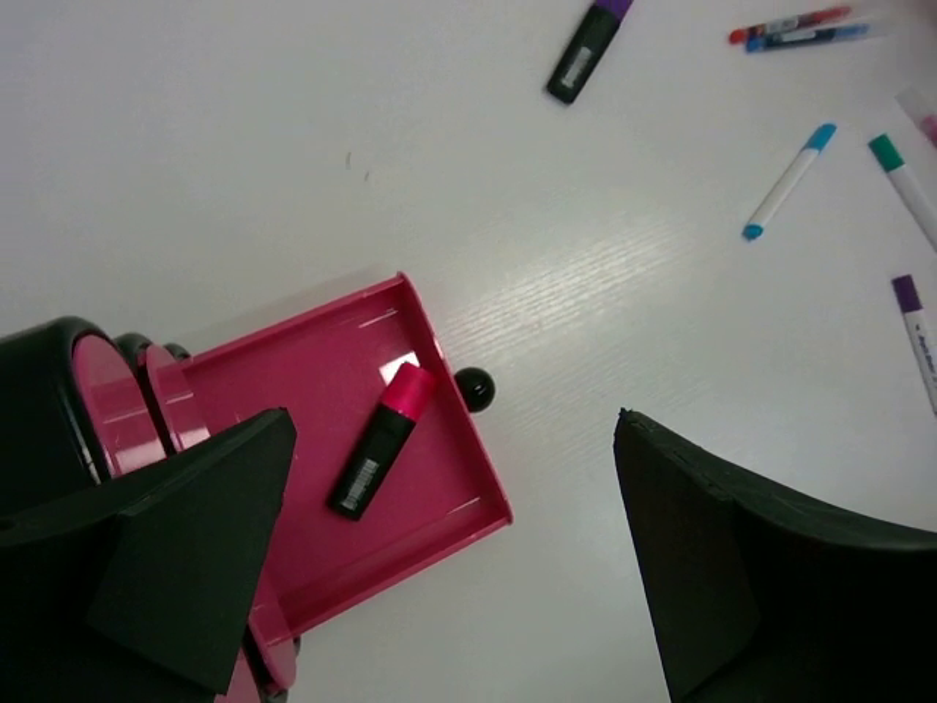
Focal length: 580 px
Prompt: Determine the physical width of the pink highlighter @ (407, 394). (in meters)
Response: Close to 0.026 meters.

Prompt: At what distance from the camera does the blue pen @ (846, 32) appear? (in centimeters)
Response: Its depth is about 47.7 centimeters.

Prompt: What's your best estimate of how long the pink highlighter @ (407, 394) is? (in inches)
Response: Best guess, 4.1 inches.

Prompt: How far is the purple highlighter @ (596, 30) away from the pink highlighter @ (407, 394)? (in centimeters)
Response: Roughly 30.4 centimeters in a straight line.

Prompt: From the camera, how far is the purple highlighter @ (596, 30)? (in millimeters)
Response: Close to 425 millimeters.

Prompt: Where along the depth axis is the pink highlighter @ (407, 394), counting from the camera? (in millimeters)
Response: The depth is 370 millimeters.

